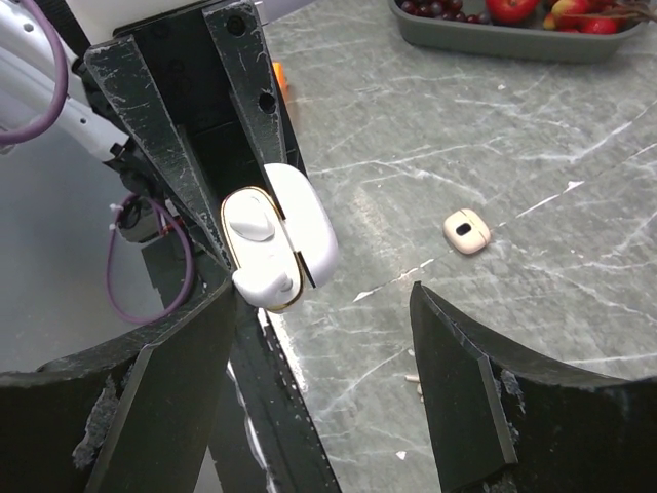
Question: Which is at less depth: the spot at pixel (537, 84) or the spot at pixel (538, 457)?
Answer: It looks like the spot at pixel (538, 457) is nearer.

Question: I want to know how far the spot at pixel (631, 180) is from the camera. Give it in m.
Answer: Looks like 0.498 metres.

Question: Along the viewing direction, how far away is the spot at pixel (634, 133) (m)?
Answer: Looks like 0.521 metres.

Question: Give me the range from the camera to the spot at pixel (101, 30). Give it in m.
Answer: The depth is 0.171 metres.

Question: Depth of the spot at pixel (41, 257) from the viewer (m)?
Answer: I'd say 0.581 metres.

Question: What distance is the spot at pixel (345, 408) from the camera at (m)?
Answer: Around 0.449 metres.

